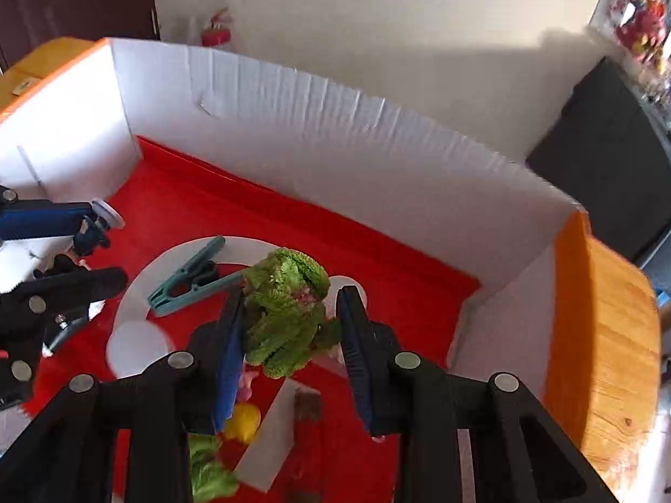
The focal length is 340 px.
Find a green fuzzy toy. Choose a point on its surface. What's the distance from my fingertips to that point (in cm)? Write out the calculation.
Where the fingertips would meet: at (294, 303), depth ≈ 12.9 cm
Green fuzzy toy: at (289, 329), depth ≈ 9.3 cm
Forward = object depth - fingertip depth = 9.3 - 12.9 = -3.6 cm
Right of the fingertips ≈ -0.2 cm
Down from the fingertips ≈ -0.2 cm
Distance = sqrt(forward^2 + right^2 + down^2) = sqrt((-3.6)^2 + (-0.2)^2 + (-0.2)^2) = 3.6 cm
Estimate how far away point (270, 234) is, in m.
0.219
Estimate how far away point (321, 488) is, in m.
0.122
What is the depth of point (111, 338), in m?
0.160
